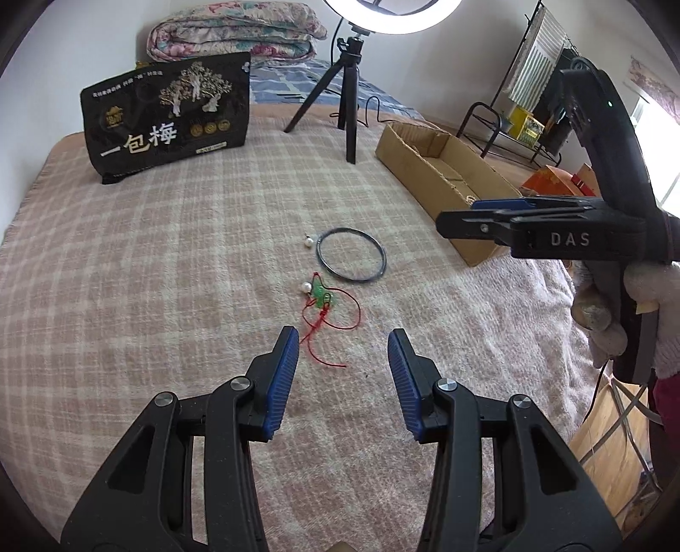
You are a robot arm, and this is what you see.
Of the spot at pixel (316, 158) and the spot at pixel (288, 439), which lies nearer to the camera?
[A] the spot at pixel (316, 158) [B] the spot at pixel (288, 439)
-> B
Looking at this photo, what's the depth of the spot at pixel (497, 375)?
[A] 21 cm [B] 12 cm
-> A
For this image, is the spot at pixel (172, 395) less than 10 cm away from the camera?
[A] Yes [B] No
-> A
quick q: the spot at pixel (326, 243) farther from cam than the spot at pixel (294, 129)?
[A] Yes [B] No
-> B
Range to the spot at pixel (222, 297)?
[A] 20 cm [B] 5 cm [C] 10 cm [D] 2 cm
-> A
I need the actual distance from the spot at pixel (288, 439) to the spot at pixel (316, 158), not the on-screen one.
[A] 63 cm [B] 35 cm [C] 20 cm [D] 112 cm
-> B
